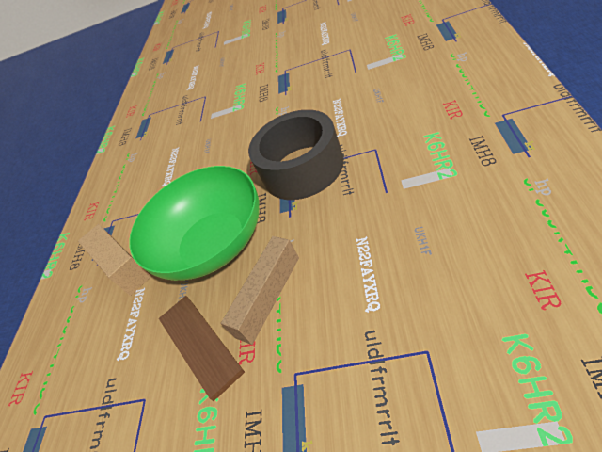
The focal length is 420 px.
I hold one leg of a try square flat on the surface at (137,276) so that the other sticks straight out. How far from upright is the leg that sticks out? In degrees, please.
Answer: Approx. 90°
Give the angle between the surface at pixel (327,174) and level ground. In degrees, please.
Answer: Approx. 90°
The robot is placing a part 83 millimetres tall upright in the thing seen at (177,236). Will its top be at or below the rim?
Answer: No
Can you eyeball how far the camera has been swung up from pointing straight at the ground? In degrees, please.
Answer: Approx. 44°
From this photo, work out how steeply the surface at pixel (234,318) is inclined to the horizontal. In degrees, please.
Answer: Approx. 0°
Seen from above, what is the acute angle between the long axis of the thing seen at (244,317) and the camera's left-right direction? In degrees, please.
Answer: Approx. 63°
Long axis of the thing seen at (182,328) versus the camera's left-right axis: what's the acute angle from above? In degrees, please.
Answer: Approx. 51°
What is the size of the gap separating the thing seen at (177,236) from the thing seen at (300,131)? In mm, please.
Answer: Approx. 15 millimetres
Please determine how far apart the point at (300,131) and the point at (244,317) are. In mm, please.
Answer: Approx. 253 millimetres
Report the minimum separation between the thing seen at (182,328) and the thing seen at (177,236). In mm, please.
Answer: Approx. 17 millimetres
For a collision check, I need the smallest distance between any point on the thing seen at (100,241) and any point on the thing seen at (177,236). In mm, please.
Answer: Approx. 5 millimetres
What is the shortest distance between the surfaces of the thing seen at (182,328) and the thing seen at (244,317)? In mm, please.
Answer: Approx. 11 millimetres
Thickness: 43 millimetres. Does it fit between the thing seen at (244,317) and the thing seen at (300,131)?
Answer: Yes
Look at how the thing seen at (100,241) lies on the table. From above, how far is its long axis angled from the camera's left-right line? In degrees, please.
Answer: Approx. 44°
